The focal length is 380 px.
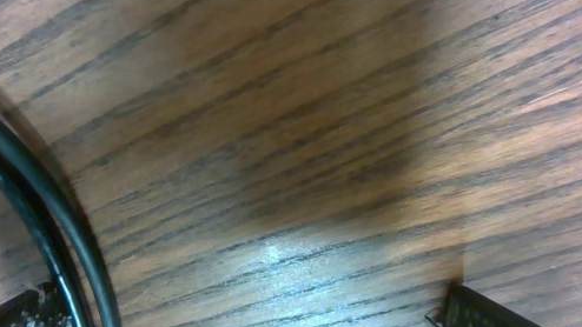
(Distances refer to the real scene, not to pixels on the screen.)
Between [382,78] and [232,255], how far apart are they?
52mm

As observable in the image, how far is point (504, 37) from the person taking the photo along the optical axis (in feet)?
0.243

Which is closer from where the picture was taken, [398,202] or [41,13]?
[41,13]

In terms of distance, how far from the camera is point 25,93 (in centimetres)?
7.2

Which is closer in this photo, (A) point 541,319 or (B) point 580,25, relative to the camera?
(B) point 580,25

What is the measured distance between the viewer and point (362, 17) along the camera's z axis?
0.071m

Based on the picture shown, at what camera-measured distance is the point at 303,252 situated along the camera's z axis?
0.091m

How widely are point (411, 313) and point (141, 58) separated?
0.290ft

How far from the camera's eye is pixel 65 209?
81mm

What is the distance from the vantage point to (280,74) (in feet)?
0.243

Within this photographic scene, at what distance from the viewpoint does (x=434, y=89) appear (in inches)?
3.04

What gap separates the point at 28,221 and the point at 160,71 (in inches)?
1.82

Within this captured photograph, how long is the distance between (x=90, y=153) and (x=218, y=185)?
2.8 centimetres

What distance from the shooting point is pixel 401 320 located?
0.101 metres

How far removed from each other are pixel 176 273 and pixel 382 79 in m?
0.065

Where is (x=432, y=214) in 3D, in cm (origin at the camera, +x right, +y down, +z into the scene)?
(3.2, 1.2, 8.9)

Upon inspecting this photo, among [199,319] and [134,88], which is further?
[199,319]

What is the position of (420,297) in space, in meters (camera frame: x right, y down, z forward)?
(0.032, 0.033, 0.098)

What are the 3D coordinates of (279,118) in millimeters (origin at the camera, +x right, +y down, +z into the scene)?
(-2, -9, 77)

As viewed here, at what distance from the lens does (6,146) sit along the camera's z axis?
7.4 cm

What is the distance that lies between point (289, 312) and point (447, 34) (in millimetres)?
73
